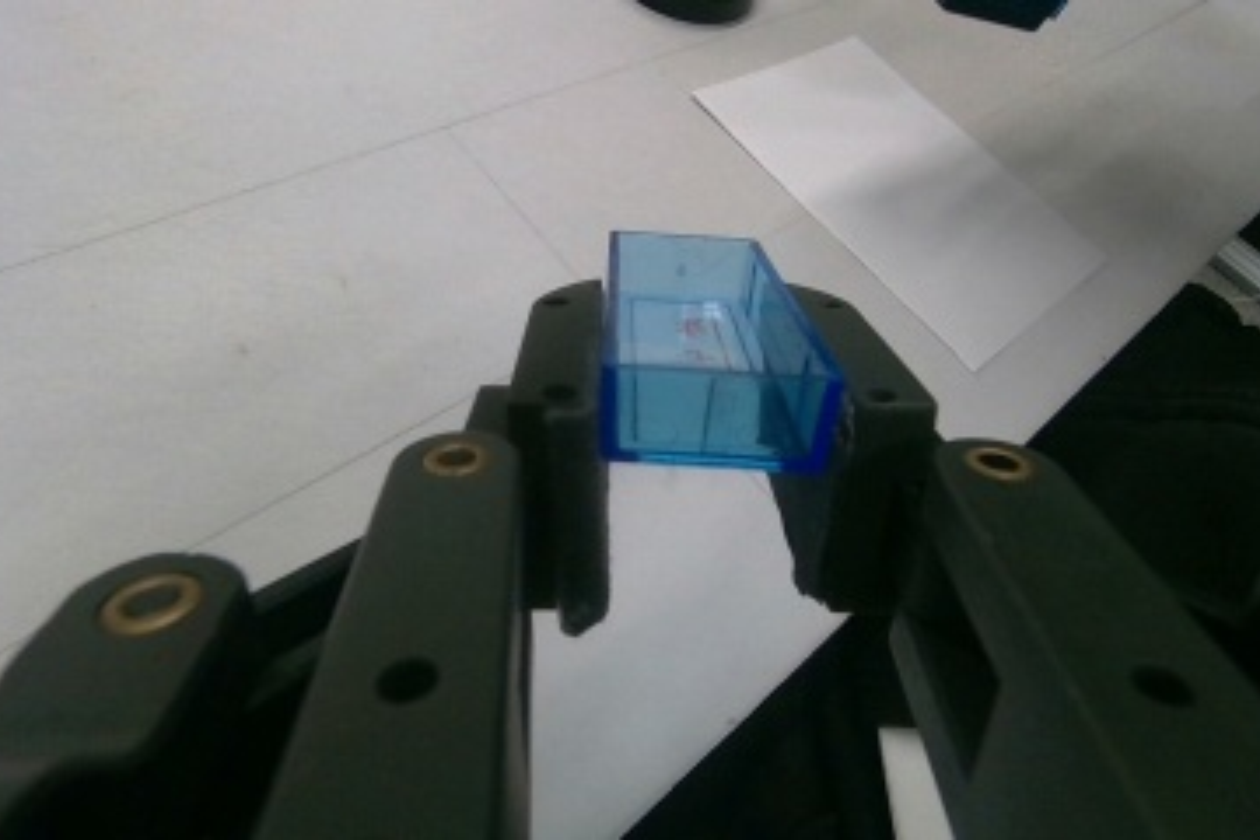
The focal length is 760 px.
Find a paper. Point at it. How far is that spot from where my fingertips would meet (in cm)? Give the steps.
Where the fingertips would meet: at (667, 387), depth ≈ 10.8 cm
Paper: at (946, 225), depth ≈ 29.4 cm
Ahead = object depth − fingertip depth = 29.4 − 10.8 = 18.6 cm
Right of the fingertips ≈ 11.7 cm
Down from the fingertips ≈ -7.1 cm
Straight-line distance = √(ahead² + right² + down²) = √(18.6² + 11.7² + (-7.1)²) = 23.1 cm
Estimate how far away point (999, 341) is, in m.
0.27
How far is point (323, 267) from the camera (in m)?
0.21
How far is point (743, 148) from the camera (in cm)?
28.7
